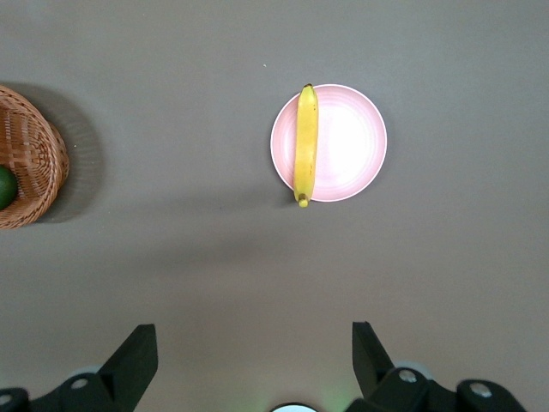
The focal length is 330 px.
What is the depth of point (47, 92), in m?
0.587
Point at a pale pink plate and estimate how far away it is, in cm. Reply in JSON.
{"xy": [347, 142], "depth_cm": 58.0}
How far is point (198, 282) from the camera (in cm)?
65.2
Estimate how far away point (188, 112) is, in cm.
58.6
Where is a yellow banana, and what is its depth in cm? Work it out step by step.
Pixel: (306, 142)
Opposite edges: (303, 207), (309, 84)
Size in pixels = sqrt((309 - 303)**2 + (207 - 84)**2) = 123 px
Actual size ~ 18.8 cm
Distance from the camera = focal length * actual size / size in pixels = 330 * 18.8 / 123 = 50.4 cm
